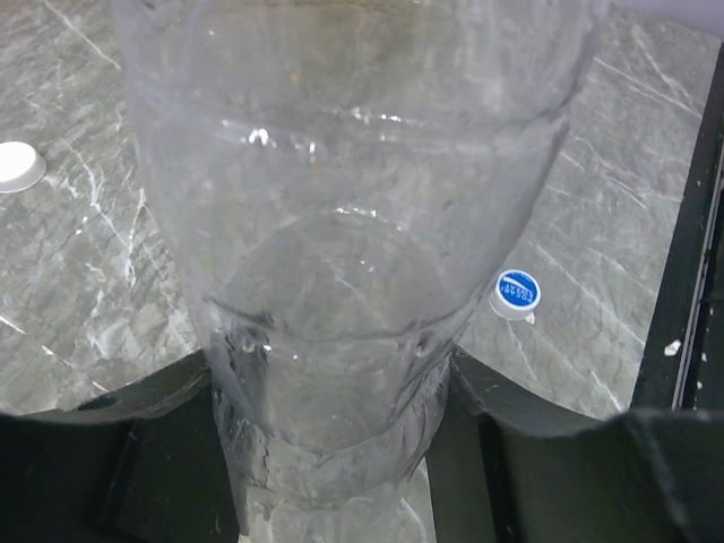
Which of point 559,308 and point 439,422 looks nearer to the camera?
point 439,422

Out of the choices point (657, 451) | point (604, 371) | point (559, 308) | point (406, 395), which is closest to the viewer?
point (657, 451)

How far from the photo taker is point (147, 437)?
6.7 cm

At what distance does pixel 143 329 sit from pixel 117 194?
0.112m

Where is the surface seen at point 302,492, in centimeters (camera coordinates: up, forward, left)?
(-5.1, 10.4, 1.4)

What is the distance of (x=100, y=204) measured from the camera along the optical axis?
1.016ft

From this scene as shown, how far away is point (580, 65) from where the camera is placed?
41.5cm

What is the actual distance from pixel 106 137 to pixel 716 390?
458mm

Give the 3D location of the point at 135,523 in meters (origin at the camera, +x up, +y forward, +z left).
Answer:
(-0.036, 0.063, 0.032)

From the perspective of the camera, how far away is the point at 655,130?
15.14 inches

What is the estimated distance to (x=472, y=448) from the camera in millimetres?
78

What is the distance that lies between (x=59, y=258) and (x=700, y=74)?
0.582 m

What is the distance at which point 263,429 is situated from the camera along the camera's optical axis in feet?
0.328

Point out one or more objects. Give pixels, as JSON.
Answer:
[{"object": "clear bottle", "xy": [339, 226]}, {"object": "white cap", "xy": [16, 164]}]

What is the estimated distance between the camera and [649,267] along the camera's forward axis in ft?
1.020

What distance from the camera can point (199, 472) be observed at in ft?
0.288

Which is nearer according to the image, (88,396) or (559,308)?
(88,396)

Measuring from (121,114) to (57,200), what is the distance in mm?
93
